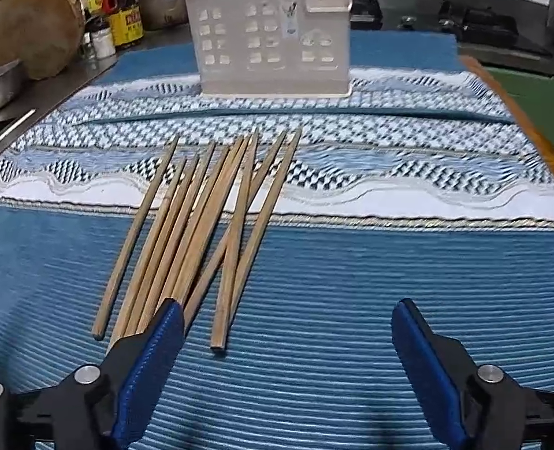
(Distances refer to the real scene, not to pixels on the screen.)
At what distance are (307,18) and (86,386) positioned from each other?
1.258ft

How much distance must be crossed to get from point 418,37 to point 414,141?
0.363 m

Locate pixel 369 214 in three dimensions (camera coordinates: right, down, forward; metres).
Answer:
(0.067, -0.008, 0.252)

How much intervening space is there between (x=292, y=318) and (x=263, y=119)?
241mm

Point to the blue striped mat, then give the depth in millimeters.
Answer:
(344, 397), 158 millimeters

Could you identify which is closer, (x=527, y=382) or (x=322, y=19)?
(x=527, y=382)

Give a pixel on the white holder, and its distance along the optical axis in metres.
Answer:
(271,42), 0.367 metres

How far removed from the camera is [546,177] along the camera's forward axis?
259 mm

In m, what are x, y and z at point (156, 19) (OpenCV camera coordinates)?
(-0.405, -0.681, 0.995)

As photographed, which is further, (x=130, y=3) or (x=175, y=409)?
(x=130, y=3)

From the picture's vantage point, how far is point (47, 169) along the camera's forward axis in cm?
35.7

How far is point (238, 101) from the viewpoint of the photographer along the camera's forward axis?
1.352 feet

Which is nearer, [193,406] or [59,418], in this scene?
[59,418]

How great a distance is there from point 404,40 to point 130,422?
0.655m

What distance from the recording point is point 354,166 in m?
0.294

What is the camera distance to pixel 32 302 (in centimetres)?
21.6

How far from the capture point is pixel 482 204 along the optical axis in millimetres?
246

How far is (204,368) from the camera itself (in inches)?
7.00

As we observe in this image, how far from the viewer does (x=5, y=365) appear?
6.92 inches
